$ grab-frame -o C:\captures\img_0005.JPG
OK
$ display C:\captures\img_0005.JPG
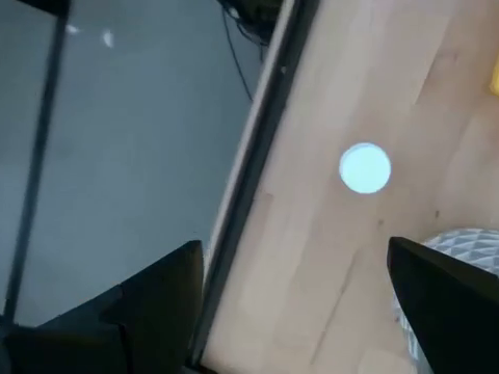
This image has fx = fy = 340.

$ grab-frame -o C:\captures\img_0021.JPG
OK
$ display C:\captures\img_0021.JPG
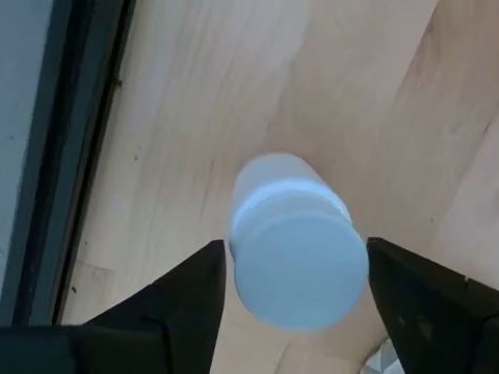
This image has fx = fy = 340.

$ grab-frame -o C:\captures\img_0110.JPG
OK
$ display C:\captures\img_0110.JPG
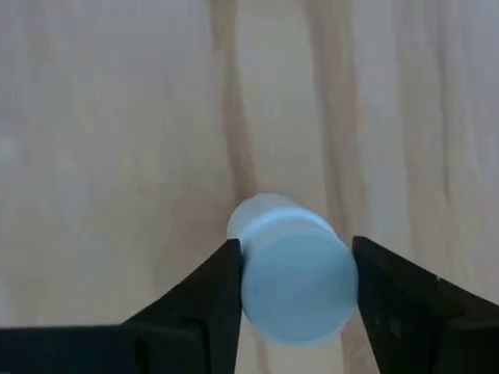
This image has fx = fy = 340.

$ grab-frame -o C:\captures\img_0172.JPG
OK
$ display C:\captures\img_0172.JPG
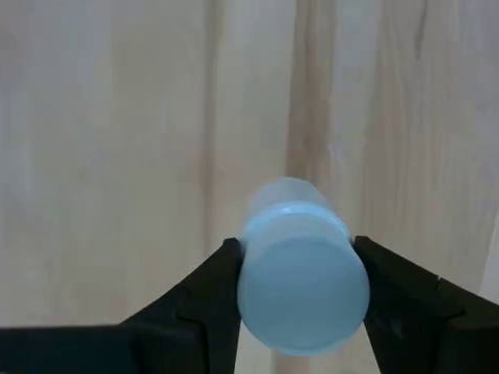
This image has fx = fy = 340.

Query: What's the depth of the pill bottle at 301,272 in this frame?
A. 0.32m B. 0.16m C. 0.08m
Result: C
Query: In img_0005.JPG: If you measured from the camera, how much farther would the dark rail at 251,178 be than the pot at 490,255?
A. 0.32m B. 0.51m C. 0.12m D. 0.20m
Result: C
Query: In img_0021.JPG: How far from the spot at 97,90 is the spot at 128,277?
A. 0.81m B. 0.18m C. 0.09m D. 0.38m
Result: C
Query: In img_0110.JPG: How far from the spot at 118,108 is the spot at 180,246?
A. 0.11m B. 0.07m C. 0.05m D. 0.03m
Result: B
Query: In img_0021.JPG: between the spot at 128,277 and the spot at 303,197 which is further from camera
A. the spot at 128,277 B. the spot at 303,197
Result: A
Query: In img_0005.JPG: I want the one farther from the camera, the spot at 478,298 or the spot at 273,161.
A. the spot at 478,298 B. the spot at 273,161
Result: B
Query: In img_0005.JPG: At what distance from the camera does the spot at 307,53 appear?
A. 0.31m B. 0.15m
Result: A
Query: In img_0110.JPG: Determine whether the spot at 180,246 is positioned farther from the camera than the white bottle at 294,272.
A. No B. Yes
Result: B
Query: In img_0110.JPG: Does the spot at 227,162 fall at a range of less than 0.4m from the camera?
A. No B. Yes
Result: B
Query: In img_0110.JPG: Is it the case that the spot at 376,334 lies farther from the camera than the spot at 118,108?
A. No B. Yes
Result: A
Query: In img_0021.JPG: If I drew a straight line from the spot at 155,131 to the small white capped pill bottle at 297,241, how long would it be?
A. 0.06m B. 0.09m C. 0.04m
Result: B
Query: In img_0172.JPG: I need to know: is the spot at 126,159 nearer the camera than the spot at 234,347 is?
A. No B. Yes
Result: A
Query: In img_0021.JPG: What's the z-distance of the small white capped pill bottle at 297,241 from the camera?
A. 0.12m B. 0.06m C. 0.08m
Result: C
